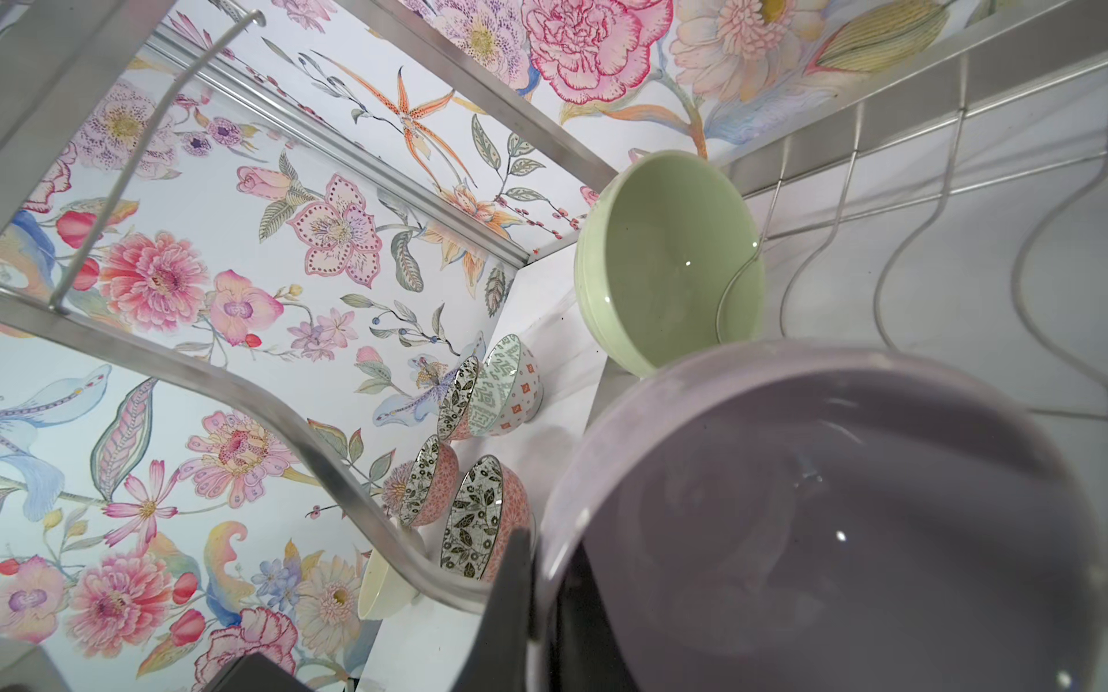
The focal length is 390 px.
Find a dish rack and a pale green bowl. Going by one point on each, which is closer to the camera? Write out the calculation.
Dish rack: at (994, 66), depth ≈ 15.3 cm
Pale green bowl: at (682, 210), depth ≈ 21.7 cm
Comparison: 15.3 < 21.7
Answer: dish rack
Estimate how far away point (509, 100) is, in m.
0.233
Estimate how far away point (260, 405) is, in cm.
17.3
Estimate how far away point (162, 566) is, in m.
0.541
